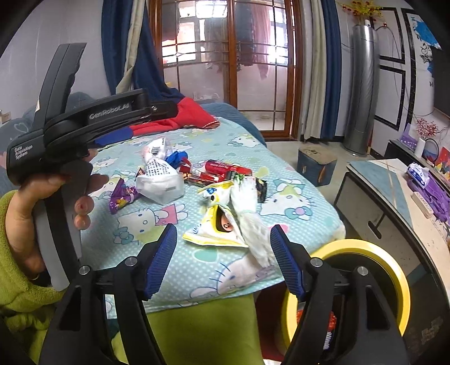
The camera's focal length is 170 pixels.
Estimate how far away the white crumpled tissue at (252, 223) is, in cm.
21.2
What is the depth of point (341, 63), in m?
1.32
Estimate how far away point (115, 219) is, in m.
0.25
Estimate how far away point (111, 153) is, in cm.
51.0
